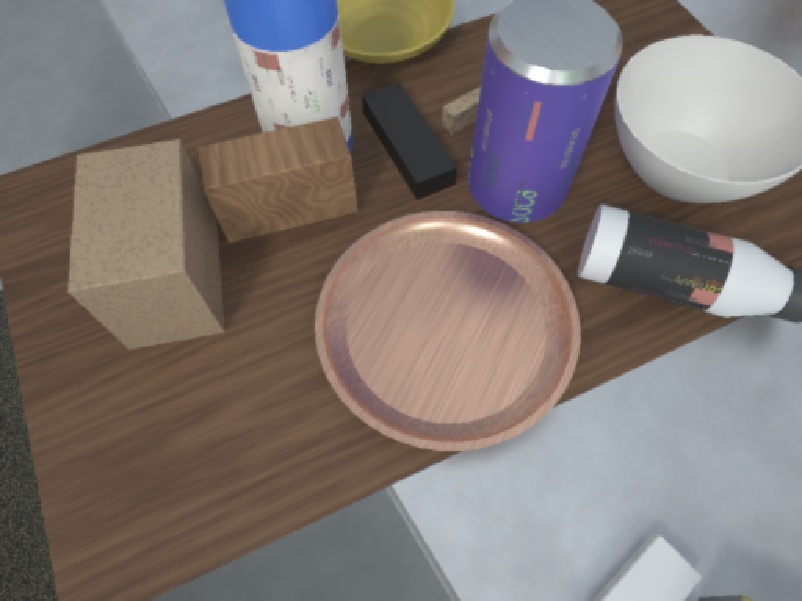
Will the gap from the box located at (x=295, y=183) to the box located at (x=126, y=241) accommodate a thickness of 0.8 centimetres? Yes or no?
no
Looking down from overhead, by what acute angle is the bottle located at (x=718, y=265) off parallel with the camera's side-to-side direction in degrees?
19
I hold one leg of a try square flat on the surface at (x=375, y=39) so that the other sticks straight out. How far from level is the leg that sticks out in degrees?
90
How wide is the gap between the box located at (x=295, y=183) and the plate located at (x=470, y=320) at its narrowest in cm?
2.5
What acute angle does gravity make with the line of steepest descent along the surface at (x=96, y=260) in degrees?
90
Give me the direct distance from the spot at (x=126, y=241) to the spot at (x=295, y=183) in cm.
10.0
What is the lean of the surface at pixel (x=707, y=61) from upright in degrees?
19
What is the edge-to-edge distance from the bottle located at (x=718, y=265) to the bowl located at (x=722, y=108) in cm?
1.9
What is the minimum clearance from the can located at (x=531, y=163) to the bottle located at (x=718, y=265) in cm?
2.3
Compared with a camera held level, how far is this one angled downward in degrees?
63
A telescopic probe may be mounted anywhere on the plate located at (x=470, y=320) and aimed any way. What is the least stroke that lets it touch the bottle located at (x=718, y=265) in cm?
0.8
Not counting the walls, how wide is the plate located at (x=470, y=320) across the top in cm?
14.2
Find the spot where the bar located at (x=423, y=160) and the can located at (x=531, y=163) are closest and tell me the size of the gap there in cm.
0.8
